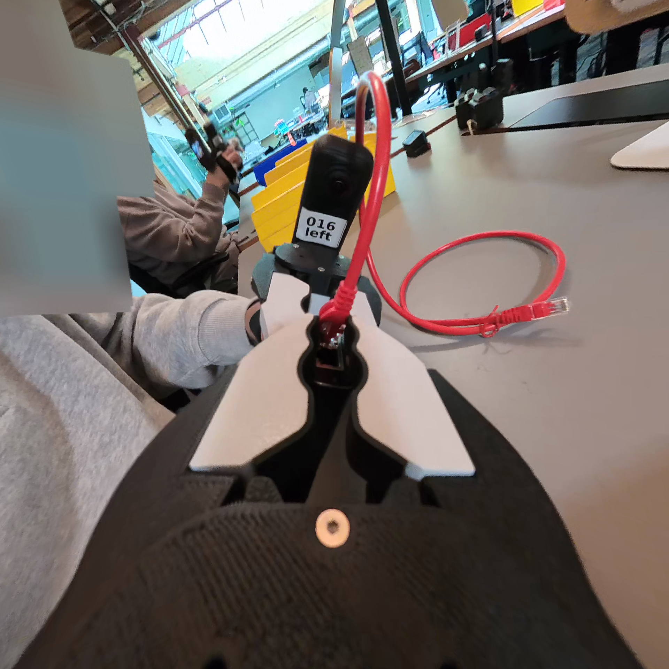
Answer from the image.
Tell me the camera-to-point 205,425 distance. 7.3 centimeters.
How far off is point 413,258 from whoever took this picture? 35.3 centimeters.
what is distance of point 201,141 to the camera 89.2 centimeters.
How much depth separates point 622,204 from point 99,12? 366.8 centimeters.
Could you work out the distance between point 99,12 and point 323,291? 667.0 centimeters.
